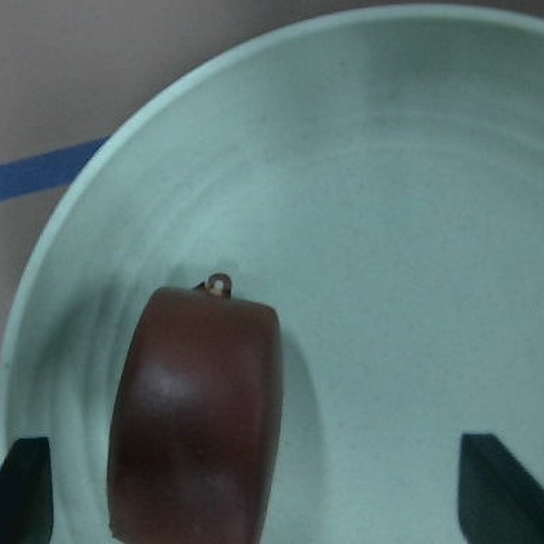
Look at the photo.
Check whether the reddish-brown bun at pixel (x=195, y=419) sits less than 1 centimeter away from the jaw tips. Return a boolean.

False

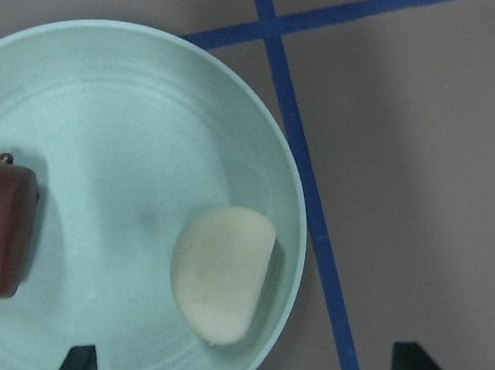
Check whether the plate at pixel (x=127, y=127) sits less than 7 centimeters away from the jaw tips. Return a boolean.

False

